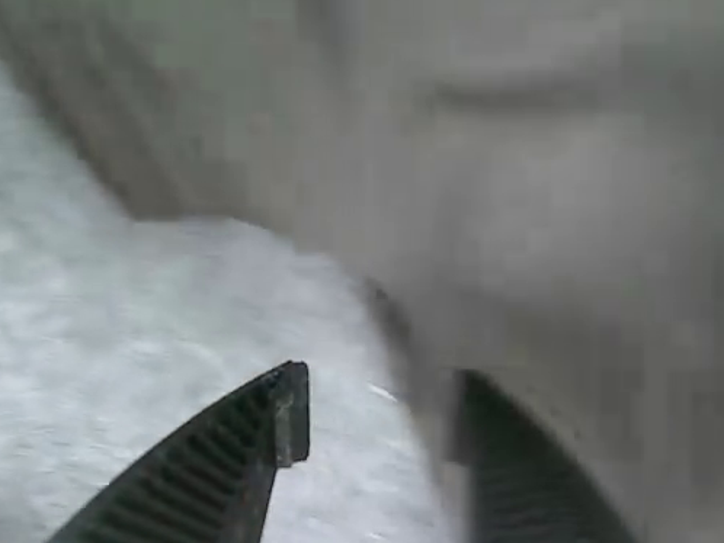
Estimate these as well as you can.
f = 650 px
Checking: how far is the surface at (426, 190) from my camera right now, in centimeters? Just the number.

14.8

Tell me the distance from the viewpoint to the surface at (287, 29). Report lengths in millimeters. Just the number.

133

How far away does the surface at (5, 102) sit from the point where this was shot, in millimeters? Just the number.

142

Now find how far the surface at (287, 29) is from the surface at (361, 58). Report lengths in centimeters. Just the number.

1.6

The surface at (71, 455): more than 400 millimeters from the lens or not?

Nope

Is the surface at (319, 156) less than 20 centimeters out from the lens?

Yep

